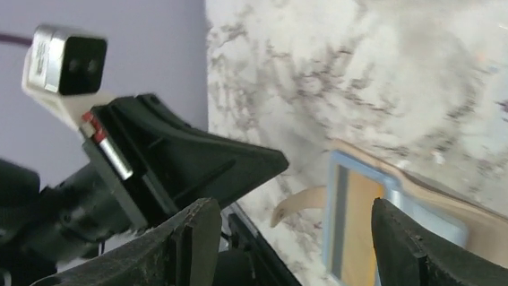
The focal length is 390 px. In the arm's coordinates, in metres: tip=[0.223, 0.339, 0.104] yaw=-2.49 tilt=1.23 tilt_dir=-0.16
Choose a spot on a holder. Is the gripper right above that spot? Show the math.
Holder: at (481, 228)
Going straight down, the gripper lands at: (464, 185)
Error right in the image ≈ 0.010 m
Error up in the image ≈ -0.019 m
Image right, in the arm's axes = (cos(yaw), sin(yaw)) = (cos(-2.49), sin(-2.49)) = (-0.795, -0.606)
Image up, in the arm's axes = (-sin(yaw), cos(yaw)) = (0.606, -0.795)
Move = error right × image right + error up × image up = 0.010 × (-0.795, -0.606) + (-0.019) × (0.606, -0.795) = (-0.019, 0.009) m
New position = tip + move = (0.223, 0.339) + (-0.019, 0.009) = (0.204, 0.348) m
Distance to move = √((-0.019)² + 0.009²) = 0.021 m
Lined up (within 0.02 m)? 0.021 ≥ 0.02, so no
